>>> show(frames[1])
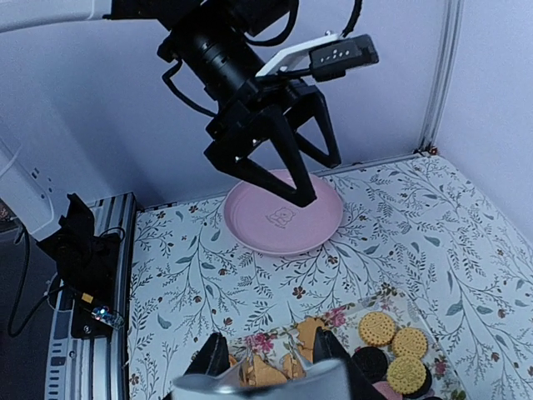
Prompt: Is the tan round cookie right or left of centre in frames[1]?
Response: Right.

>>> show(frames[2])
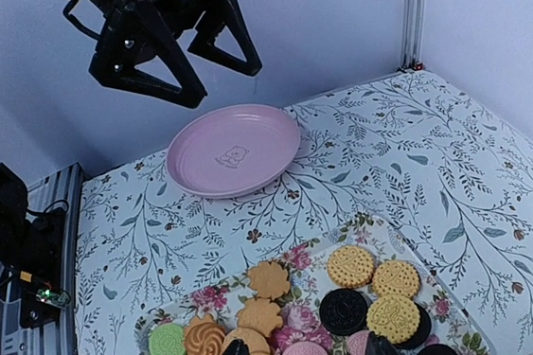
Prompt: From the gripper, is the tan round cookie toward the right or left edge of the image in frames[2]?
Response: Right.

